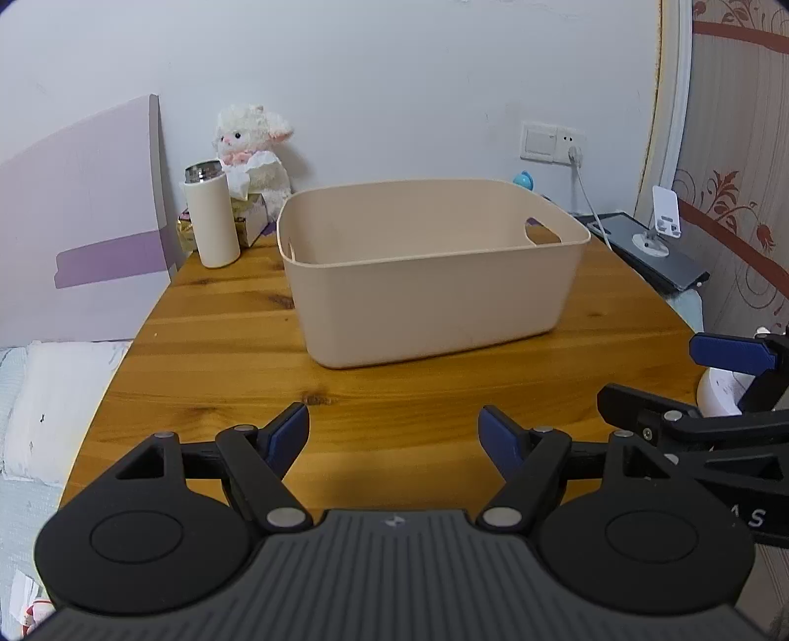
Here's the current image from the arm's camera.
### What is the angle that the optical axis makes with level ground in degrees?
37

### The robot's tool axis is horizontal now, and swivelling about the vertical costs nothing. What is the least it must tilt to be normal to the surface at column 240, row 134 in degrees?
17

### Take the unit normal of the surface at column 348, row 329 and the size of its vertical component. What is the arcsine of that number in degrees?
5

